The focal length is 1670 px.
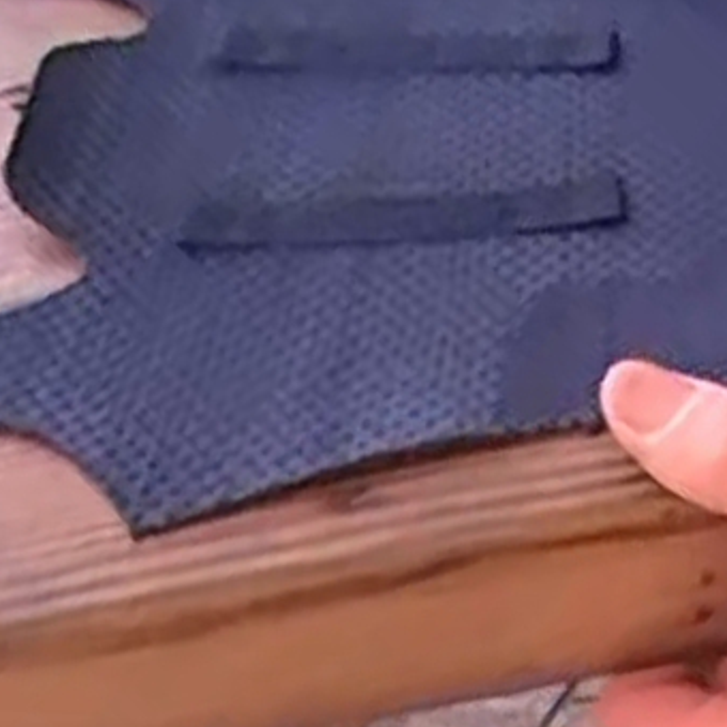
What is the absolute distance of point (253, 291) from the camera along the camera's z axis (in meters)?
0.345

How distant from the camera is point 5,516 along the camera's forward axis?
0.310 meters

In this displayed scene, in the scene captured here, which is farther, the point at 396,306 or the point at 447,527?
the point at 396,306

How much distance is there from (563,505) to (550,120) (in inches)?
4.24

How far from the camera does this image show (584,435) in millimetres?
308

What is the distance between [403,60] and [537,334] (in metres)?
0.096

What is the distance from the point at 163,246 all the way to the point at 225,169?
0.089 feet

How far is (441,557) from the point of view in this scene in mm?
297

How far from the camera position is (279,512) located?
0.302 metres

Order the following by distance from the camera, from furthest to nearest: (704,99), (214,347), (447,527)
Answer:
(704,99) > (214,347) > (447,527)

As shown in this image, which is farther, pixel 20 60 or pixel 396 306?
pixel 20 60

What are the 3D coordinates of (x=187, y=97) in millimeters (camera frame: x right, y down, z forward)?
(-39, -59, 390)

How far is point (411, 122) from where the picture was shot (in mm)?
377

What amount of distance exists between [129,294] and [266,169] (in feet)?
0.148

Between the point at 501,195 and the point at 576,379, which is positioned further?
the point at 501,195

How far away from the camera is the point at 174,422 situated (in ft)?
1.054

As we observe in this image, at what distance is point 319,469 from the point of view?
306mm

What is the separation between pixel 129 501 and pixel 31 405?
33 millimetres

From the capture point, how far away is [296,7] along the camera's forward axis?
408 mm

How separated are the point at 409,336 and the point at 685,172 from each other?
0.242 ft

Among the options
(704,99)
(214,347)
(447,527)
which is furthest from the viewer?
(704,99)

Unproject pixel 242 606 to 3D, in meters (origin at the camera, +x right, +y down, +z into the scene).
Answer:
(-0.022, 0.043, 0.296)

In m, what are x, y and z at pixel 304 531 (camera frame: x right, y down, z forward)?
(-0.011, 0.030, 0.299)
